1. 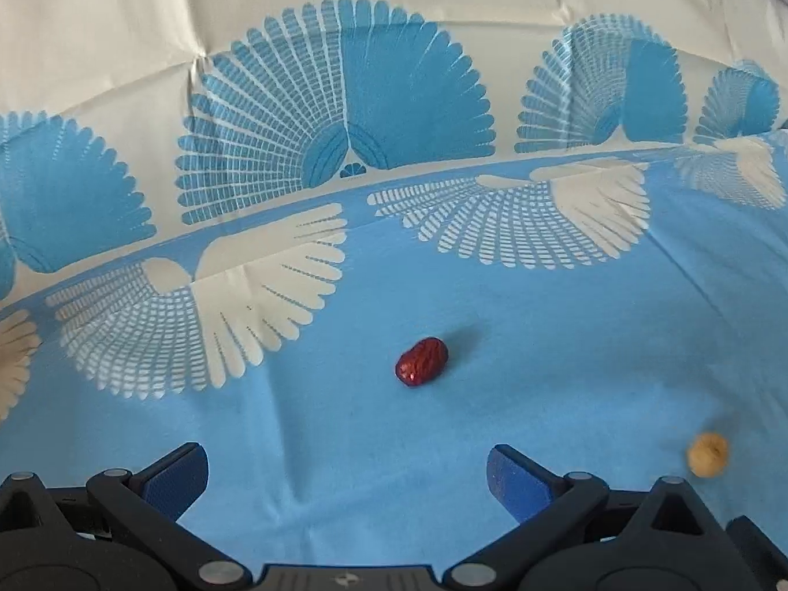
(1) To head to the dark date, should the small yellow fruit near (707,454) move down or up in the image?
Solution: Up.
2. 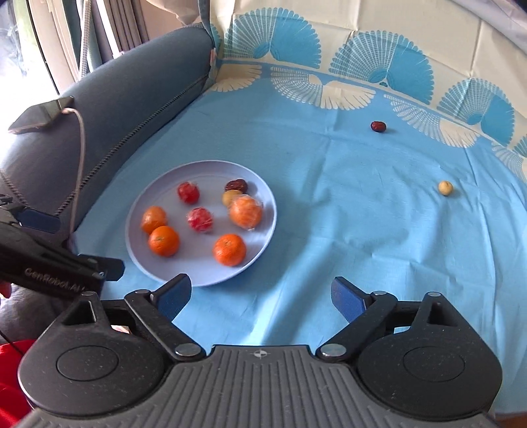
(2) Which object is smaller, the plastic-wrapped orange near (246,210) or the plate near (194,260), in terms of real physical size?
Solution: The plastic-wrapped orange.
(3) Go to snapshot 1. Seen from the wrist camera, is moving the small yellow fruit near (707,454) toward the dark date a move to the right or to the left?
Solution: Left.
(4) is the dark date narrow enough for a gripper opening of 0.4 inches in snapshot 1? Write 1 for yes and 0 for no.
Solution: 0
